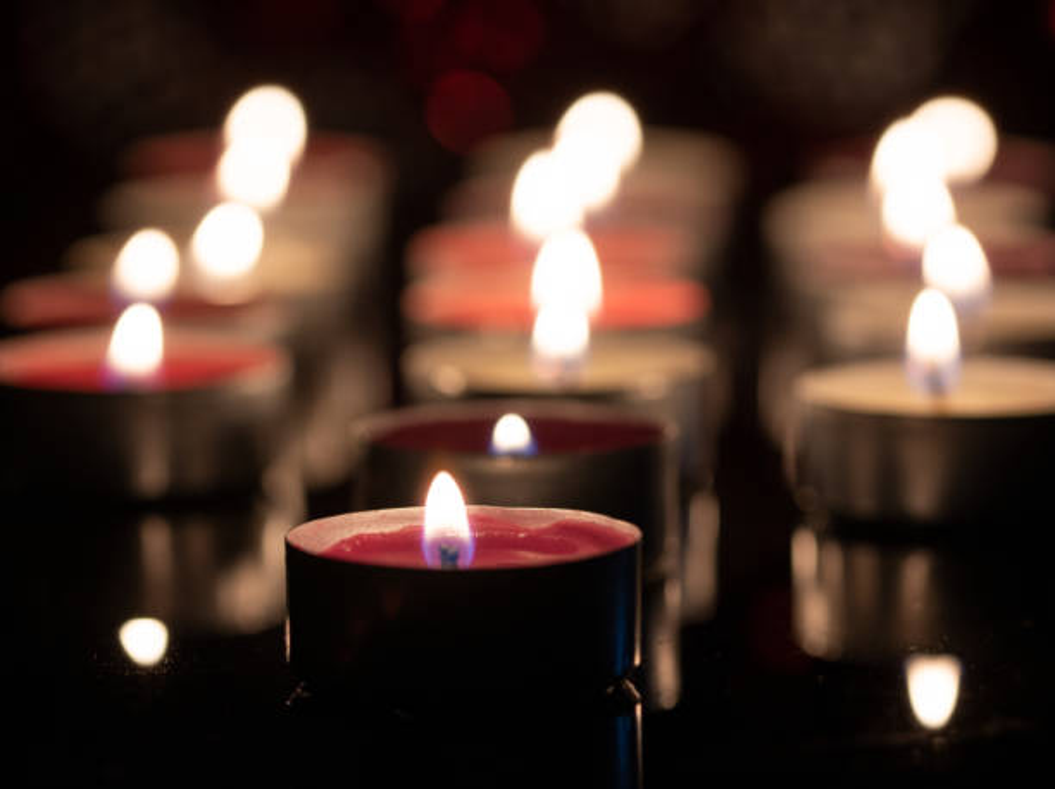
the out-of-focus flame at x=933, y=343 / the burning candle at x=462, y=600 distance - 14cm
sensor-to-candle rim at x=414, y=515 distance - 34cm
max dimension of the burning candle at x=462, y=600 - 4cm
